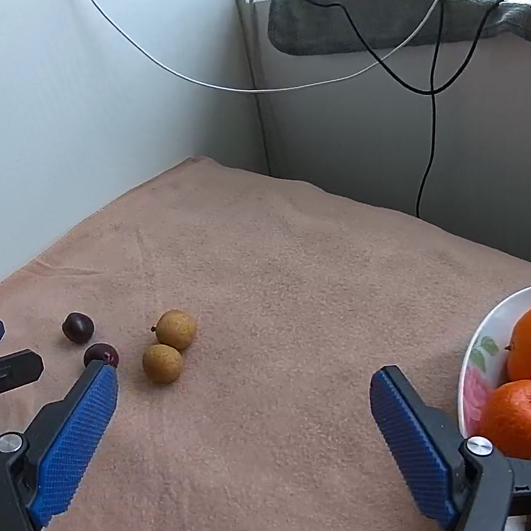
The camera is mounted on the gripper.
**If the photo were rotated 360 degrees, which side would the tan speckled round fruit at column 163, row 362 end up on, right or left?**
left

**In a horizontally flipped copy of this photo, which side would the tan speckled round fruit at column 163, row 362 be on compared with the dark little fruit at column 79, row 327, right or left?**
left

